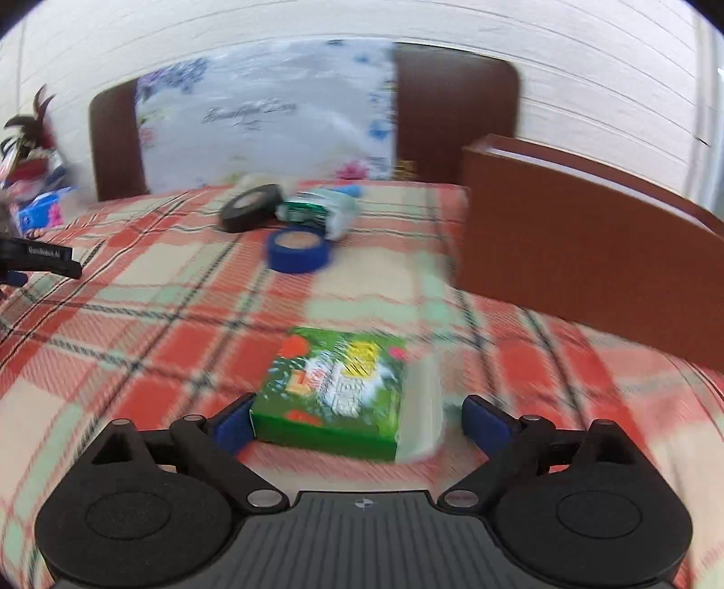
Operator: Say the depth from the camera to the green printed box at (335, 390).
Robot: Roughly 121 mm.
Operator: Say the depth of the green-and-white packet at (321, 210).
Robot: Roughly 253 mm.
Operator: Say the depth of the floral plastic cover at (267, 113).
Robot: Roughly 427 mm.
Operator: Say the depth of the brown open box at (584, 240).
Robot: Roughly 167 mm.
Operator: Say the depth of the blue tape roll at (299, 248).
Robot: Roughly 244 mm.
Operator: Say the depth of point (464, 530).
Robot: Roughly 48 mm.
